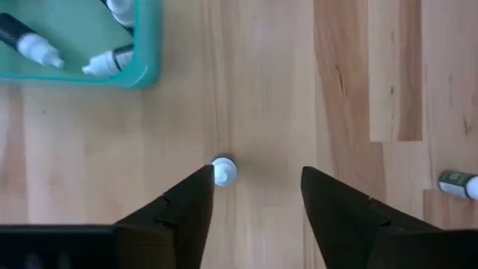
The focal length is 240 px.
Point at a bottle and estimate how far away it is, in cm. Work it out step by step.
Location: (19, 36)
Opposite edges: (22, 54), (36, 33)
Apparent size = √((36 - 22)² + (54 - 33)²) = 25 px
Real size ≈ 1.9 cm
Depth = focal length × real size / apparent size = 240 × 1.9 / 25 = 18.2 cm
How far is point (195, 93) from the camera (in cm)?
19.1
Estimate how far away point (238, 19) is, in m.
0.19
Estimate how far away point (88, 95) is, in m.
0.19
